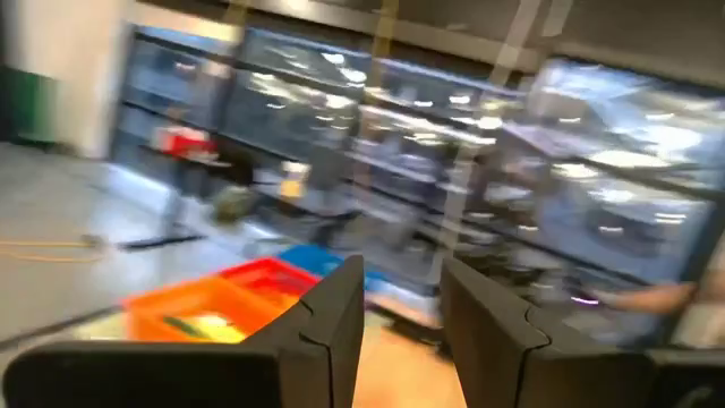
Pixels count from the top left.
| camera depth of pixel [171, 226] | 243 centimeters. |
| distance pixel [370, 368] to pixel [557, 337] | 61 centimeters. |
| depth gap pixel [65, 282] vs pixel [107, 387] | 159 centimeters. |
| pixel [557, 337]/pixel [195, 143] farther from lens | Pixel [195, 143]. |
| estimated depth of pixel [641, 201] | 209 centimeters. |
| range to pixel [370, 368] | 62 centimeters. |
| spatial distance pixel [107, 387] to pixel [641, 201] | 261 centimeters. |
